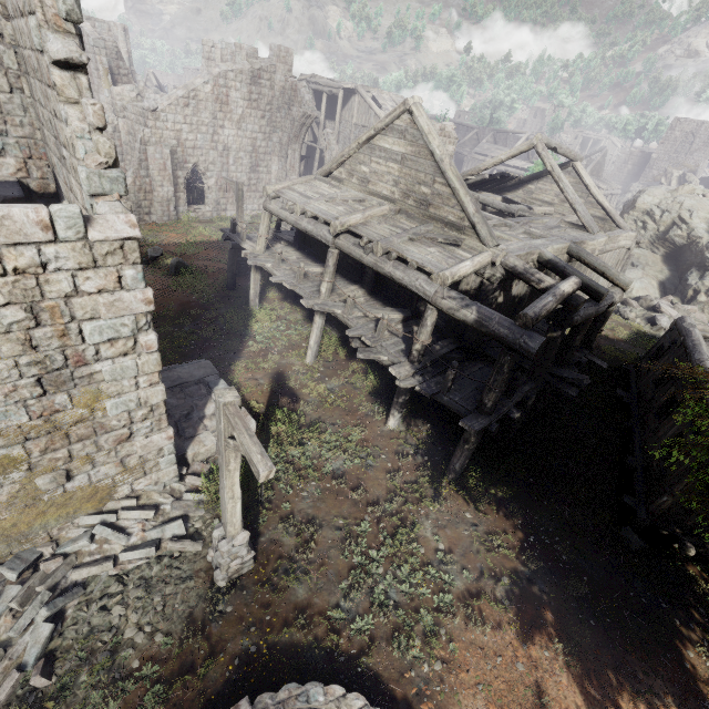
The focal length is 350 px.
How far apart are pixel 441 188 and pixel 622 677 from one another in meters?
12.4

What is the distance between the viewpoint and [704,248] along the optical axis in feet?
73.6

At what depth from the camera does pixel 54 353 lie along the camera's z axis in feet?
18.2

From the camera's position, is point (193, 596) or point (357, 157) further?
point (357, 157)

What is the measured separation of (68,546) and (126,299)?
5.41 metres

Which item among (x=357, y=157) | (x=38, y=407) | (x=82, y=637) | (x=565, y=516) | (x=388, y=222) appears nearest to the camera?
(x=38, y=407)

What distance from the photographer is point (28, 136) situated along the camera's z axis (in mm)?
7961

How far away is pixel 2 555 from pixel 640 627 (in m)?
13.1

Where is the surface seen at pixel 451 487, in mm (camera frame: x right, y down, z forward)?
(2739, 3772, 10016)

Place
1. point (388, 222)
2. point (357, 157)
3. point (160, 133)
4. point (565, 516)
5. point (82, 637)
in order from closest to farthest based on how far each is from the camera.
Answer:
point (82, 637) < point (565, 516) < point (388, 222) < point (357, 157) < point (160, 133)

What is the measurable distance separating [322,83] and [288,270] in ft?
103

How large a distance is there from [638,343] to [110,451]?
23.7 meters

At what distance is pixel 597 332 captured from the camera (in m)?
12.7

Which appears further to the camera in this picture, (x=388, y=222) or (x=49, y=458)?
(x=388, y=222)

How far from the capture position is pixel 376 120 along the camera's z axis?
3481 centimetres

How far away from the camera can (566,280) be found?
892 centimetres

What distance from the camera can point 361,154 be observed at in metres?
13.1

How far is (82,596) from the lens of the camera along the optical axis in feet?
22.5

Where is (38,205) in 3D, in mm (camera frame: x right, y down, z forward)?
(-4140, -1951, 4641)

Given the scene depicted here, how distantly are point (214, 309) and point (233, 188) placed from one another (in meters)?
6.60

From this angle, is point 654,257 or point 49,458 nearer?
point 49,458

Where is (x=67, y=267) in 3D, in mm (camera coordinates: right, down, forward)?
(-4115, -1245, 5074)

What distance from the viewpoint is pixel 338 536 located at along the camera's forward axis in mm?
8461
